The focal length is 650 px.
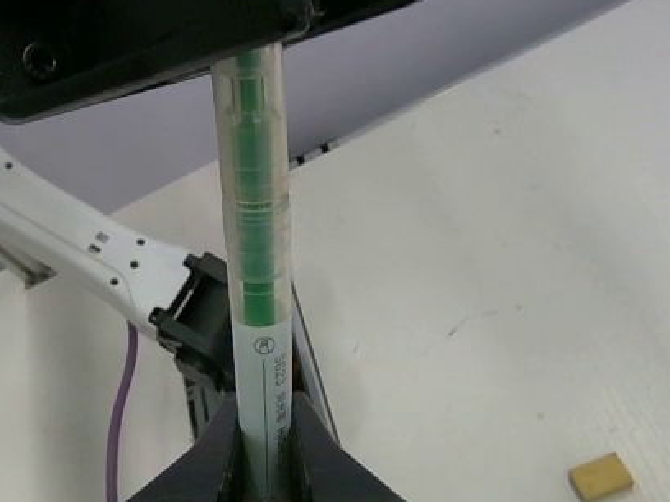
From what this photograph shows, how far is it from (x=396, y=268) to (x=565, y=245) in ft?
0.456

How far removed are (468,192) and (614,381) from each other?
0.215 metres

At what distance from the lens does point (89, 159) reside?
2.277 ft

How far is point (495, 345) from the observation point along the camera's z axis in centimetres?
50.9

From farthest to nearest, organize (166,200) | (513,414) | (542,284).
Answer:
(166,200), (542,284), (513,414)

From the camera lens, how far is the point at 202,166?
741mm

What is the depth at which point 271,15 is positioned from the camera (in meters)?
0.070

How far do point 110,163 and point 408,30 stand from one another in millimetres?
343

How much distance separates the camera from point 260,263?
3.89 inches

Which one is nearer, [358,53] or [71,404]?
[71,404]

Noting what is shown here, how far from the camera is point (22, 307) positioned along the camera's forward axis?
28.33 inches

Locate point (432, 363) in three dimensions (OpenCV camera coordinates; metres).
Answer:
(0.077, 0.090, 0.518)

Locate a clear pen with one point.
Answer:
[250,240]

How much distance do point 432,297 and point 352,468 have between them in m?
0.465

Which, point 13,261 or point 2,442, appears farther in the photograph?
point 13,261

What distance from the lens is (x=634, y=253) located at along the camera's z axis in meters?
0.515

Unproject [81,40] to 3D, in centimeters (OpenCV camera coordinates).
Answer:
(-3.9, -3.2, 9.9)

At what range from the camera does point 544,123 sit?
0.620 m
